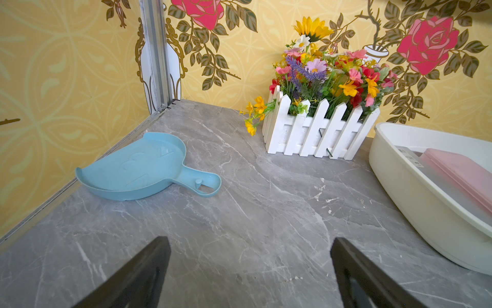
### Where does the blue dustpan @ (129,175) sit laterally compared with the fingertips?
1. 180mm to the right 2. 180mm to the left
2

### gripper to the white picket flower box @ (301,135): go left or go right?
1. left 2. right
2

### would 70mm of forward travel leave the gripper short of the blue dustpan @ (129,175)
1. Yes 2. No
1

### What advance is still needed to bring the fingertips level with the white picket flower box @ (301,135)?
1. 549mm 2. 261mm
2

